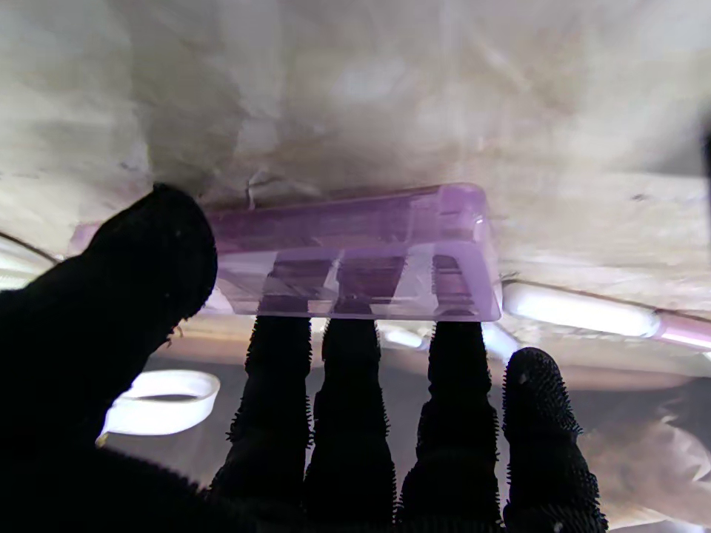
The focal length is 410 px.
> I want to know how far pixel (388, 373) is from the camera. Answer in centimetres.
The camera is 52 cm from pixel (388, 373).
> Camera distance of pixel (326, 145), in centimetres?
The depth is 7 cm.
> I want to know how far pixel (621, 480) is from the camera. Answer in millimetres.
Depth: 461 mm.
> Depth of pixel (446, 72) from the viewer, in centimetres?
The depth is 5 cm.
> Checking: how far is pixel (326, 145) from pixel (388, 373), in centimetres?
I get 48 cm.
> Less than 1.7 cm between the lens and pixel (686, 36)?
No
